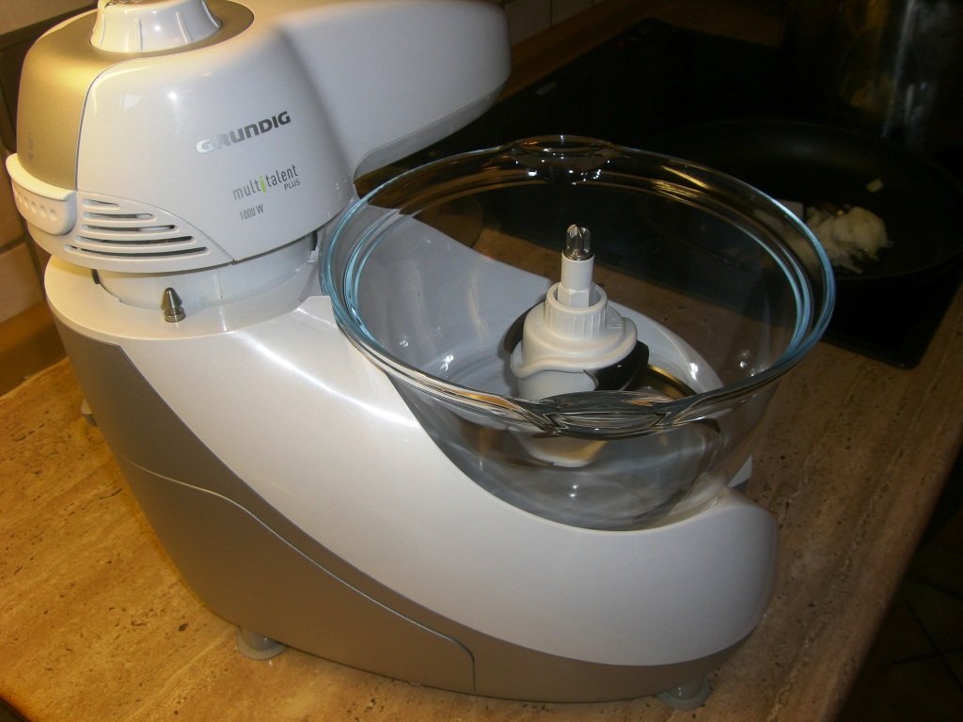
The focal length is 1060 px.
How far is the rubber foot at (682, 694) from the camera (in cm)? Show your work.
Endpoints: (660, 700), (709, 680)
True size ≈ 2.7 cm
Size in the image = sqrt((709 - 660)^2 + (700 - 680)^2) = 53 px
Depth = focal length * true size / size in the image = 1060 * 2.7 / 53 = 54.0 cm
